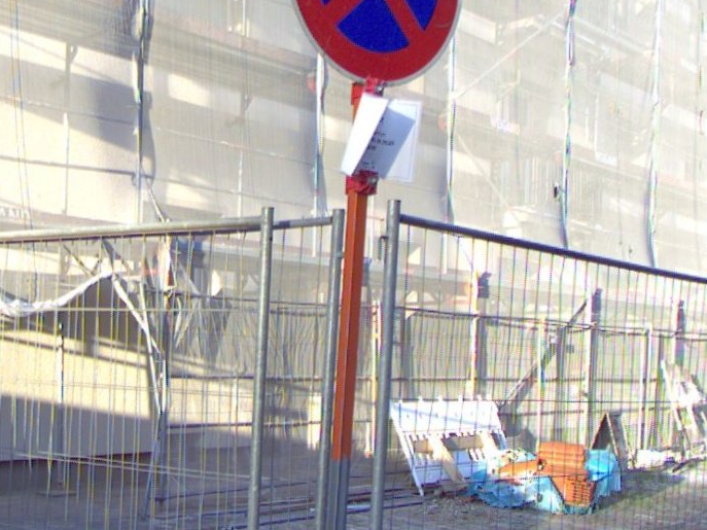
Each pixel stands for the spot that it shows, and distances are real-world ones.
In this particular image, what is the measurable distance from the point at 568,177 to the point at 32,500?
31.4 ft

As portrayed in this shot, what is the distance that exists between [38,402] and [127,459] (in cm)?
150

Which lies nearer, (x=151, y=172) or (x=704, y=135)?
(x=151, y=172)

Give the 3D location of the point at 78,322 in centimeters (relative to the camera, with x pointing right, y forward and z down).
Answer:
(-279, 1024, 54)

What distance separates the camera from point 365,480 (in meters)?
11.4

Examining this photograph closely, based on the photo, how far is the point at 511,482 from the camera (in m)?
11.1

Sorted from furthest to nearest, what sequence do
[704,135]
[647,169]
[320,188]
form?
1. [704,135]
2. [647,169]
3. [320,188]

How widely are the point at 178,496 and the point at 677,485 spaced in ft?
22.7

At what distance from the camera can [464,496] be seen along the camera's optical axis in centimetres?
1114

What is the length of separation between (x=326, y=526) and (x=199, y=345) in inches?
131

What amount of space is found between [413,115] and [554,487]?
8.63 meters

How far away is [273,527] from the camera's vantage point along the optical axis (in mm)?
8621

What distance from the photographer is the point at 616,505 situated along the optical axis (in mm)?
11343

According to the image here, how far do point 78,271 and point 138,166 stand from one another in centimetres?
174

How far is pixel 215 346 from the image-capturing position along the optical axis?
11891mm

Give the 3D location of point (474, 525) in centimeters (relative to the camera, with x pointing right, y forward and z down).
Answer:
(105, 945, 224)

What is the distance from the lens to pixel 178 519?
8320 millimetres

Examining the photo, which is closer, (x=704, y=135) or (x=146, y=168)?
(x=146, y=168)

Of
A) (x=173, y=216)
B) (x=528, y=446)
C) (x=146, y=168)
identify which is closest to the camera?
(x=173, y=216)

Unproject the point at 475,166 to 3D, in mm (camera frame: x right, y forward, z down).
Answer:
(1736, 16598, -1396)

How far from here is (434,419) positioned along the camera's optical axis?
1192cm

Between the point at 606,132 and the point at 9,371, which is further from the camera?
the point at 606,132

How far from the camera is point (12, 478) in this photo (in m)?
9.60
